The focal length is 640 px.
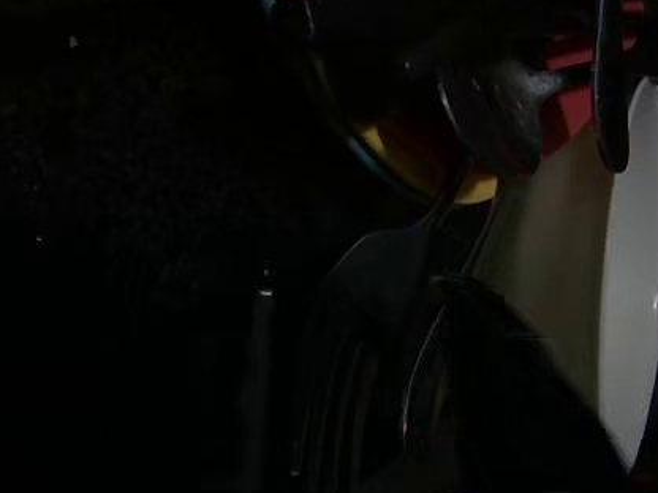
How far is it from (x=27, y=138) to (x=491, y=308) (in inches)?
3.39

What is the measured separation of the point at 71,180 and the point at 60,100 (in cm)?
1.6

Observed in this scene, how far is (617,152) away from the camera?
5.79 inches

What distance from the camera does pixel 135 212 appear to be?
134mm

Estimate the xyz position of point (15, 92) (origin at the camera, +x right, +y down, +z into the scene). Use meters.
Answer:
(-0.057, -0.028, 0.112)

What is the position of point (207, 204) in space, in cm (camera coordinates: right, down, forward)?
(-2.8, -1.0, 14.8)

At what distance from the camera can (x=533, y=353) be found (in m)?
0.086

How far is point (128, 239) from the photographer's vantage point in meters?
0.134

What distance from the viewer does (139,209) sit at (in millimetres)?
135

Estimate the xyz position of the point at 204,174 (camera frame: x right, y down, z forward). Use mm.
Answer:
(-29, -17, 147)

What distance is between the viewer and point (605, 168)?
0.164 meters

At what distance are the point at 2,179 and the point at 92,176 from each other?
0.058ft

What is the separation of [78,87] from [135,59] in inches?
0.57

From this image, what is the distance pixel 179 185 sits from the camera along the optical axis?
14.2 cm

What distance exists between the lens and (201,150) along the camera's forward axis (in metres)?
0.145

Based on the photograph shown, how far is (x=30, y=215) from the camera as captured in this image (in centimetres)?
11.7
